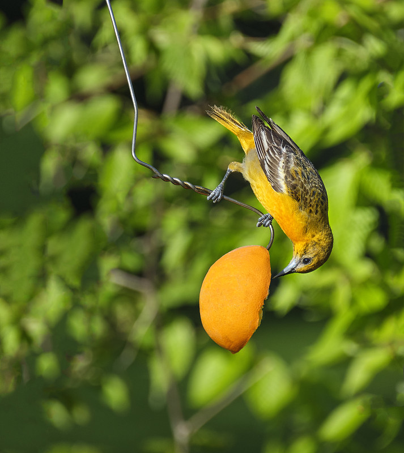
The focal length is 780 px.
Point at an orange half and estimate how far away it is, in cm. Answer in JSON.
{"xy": [235, 296], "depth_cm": 57.8}
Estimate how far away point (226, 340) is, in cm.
57.1
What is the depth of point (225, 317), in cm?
57.0
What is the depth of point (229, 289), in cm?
58.1
